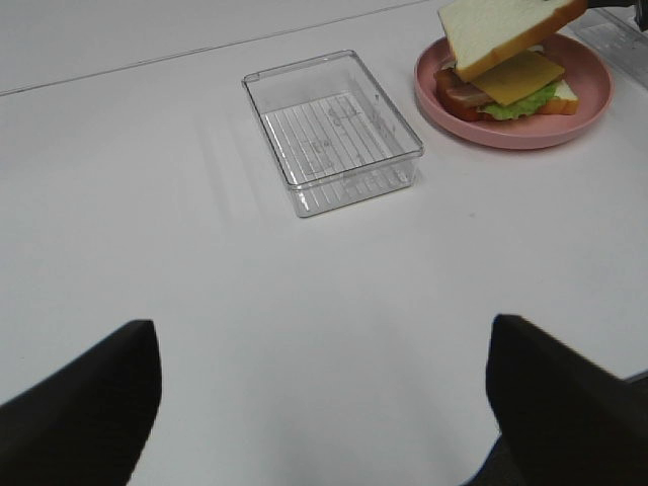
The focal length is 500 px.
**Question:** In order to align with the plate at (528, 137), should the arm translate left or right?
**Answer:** right

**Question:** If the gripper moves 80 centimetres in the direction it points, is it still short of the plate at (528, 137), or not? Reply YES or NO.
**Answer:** NO

